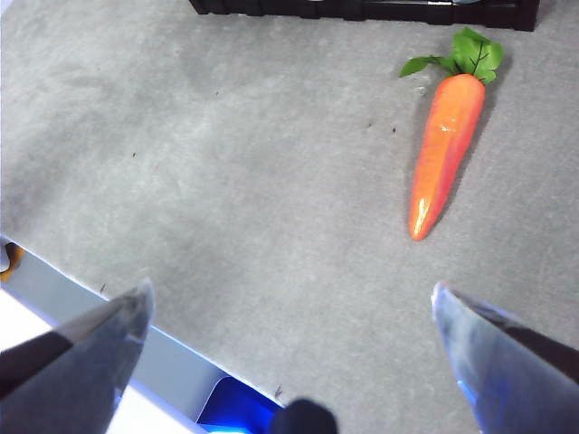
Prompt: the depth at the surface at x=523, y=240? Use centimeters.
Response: I'd estimate 30.3 cm.

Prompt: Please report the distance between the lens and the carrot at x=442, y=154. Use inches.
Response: Roughly 12.6 in.

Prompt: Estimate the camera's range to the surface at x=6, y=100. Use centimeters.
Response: 61.3 cm from the camera.

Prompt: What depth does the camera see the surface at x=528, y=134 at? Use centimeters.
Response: 33.1 cm or so.

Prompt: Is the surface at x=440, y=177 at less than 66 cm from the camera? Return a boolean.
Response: True

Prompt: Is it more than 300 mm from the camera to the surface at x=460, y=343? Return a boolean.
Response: False

